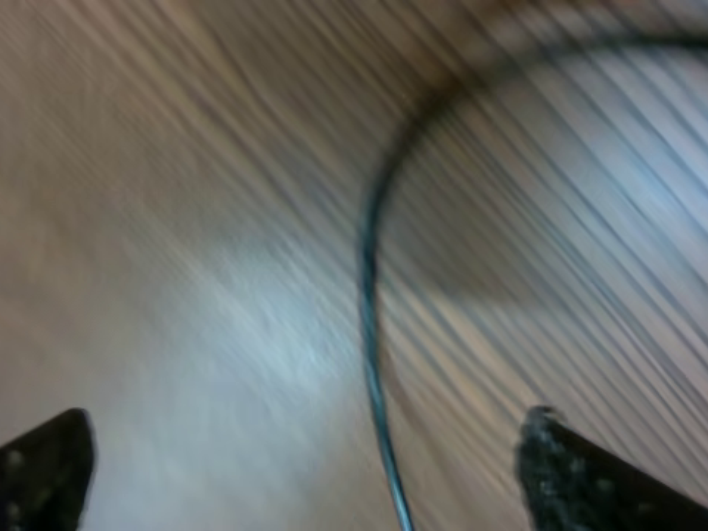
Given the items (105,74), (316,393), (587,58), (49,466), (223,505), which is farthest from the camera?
(223,505)

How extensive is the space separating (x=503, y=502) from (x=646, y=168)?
13.4cm

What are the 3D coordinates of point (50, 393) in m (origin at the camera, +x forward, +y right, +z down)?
(0.231, -0.155, 0.065)

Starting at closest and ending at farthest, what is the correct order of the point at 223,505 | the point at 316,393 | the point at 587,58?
the point at 587,58
the point at 316,393
the point at 223,505

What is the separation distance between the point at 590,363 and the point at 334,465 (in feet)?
0.360

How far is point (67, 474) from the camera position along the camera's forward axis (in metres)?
0.081

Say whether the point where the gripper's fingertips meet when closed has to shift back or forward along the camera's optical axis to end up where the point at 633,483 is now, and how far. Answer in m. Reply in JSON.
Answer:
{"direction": "back", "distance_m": 0.025}

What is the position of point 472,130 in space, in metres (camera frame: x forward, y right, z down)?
(0.143, 0.034, -0.039)

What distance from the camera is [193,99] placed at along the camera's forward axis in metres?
0.156

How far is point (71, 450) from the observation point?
0.270ft

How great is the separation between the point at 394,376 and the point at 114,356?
0.420 feet

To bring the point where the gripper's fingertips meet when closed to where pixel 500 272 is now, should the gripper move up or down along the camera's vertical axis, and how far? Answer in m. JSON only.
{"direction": "up", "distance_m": 0.032}

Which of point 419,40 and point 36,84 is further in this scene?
point 36,84

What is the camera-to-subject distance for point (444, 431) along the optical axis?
0.611 feet

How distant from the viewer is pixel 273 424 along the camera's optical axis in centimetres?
20.4

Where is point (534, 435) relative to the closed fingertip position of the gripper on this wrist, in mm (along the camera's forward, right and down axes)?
(-2, 44, -2)

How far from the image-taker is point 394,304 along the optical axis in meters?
0.170

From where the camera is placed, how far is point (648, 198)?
140 mm

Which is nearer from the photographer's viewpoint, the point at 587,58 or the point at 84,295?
the point at 587,58

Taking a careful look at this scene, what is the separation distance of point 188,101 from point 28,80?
0.066 m

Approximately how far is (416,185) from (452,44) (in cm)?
4.0

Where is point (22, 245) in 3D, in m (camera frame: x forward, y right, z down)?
(0.196, -0.145, -0.009)

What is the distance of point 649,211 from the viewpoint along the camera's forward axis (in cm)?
14.2

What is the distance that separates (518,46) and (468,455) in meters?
0.143

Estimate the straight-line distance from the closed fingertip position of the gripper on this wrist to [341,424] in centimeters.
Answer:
10.6

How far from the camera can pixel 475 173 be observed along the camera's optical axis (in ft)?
0.483

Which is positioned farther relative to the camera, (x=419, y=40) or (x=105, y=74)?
(x=105, y=74)
